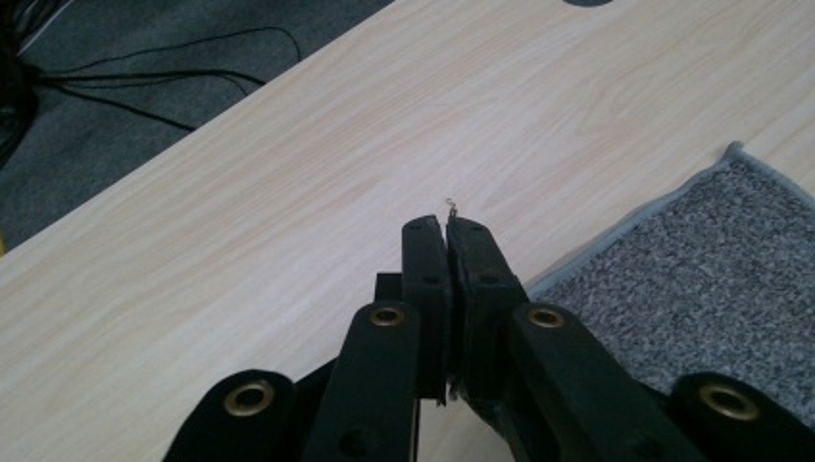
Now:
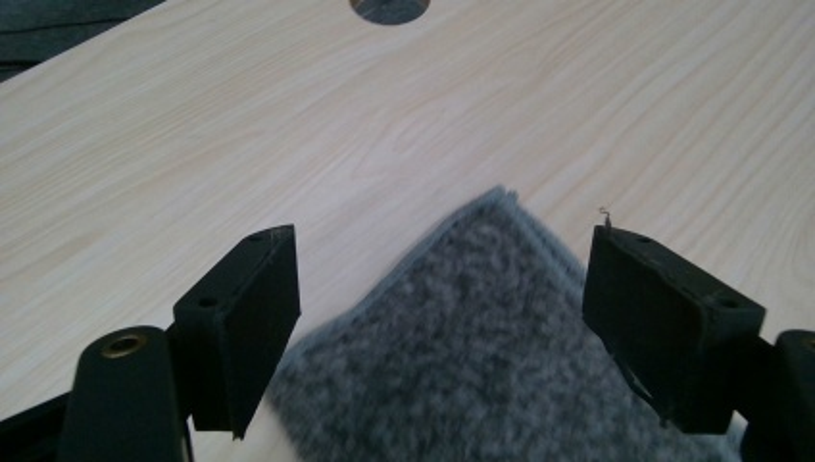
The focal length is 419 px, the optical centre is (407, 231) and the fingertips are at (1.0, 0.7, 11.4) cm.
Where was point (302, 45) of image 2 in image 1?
[517, 27]
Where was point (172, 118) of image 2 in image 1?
[420, 90]
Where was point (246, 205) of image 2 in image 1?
[493, 155]
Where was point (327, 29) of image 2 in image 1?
[537, 13]
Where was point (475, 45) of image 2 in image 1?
[674, 18]
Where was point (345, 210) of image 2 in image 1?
[575, 159]
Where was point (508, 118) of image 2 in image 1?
[715, 79]
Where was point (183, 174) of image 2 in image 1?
[437, 132]
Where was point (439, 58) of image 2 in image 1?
[641, 32]
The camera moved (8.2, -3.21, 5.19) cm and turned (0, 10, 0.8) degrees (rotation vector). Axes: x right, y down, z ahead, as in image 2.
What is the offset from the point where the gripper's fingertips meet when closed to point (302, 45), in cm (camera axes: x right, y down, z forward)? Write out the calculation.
Match in image 1: (517, 27)
Lens distortion: small
Corrected for the turn = (517, 27) rotated by (0, -10, -0.8) degrees = (439, 32)
Parallax in x = 439 - 302 = 137 px
Pixels from centre = 439 - 407 = 32 px
Depth = (focal length · move right - pixels from centre · move ahead) / parallax = (419 · 8.2 - 32 · 5.19) / 137 = (3435.8 - 166.08) / 137 = 3269.72 / 137 = 23.9 cm
Right of the camera = (x - centre x) · depth / focal length = (302 - 407) · 23.9 / 419 = -6.0 cm
Down from the camera = (y - centre y) · depth / focal length = (45 - 231) · 23.9 / 419 = -10.6 cm
From the fingertips = (right, down, depth) - fingertips = (-6.0, -10.6, 23.9) - (1.0, 0.7, 11.4) = (-7.0, -11.3, 12.5) cm
Between the fingers? no
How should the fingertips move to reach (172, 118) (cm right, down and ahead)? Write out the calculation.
Match in image 1: (420, 90)
Lens distortion: small
Corrected for the turn = (420, 90) rotated by (0, -10, -0.8) degrees = (344, 89)
Parallax in x = 344 - 172 = 172 px
Pixels from centre = 344 - 407 = -63 px
Depth = (focal length · move right - pixels from centre · move ahead) / parallax = (419 · 8.2 - (-63) · 5.19) / 172 = (3435.8 - (-326.97)) / 172 = 3762.77 / 172 = 21.9 cm
Right of the camera ≈ -12.4 cm
Down from the camera ≈ -6.0 cm
From the fingertips = (right, down, depth) - fingertips = (-12.4, -6.0, 21.9) - (1.0, 0.7, 11.4) = (-13.4, -6.7, 10.5) cm
Between the fingers? no
